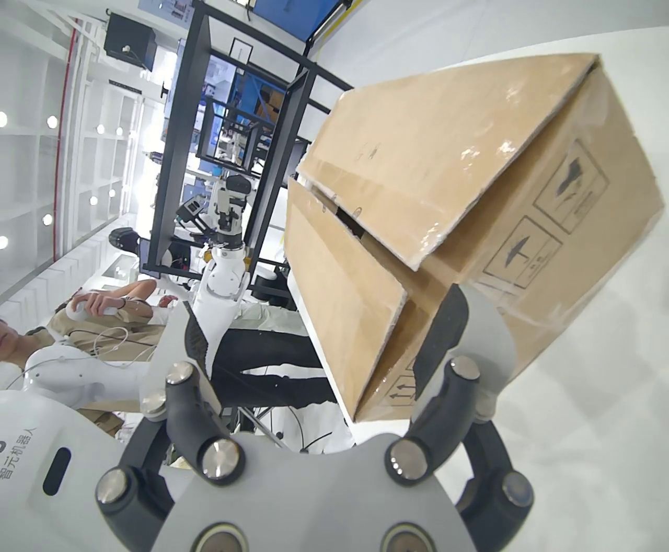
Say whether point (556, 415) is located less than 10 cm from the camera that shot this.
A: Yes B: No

B: No

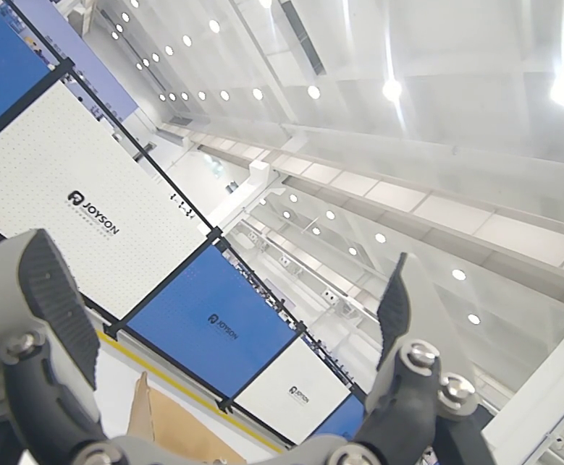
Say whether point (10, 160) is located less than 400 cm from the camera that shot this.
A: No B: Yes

B: Yes

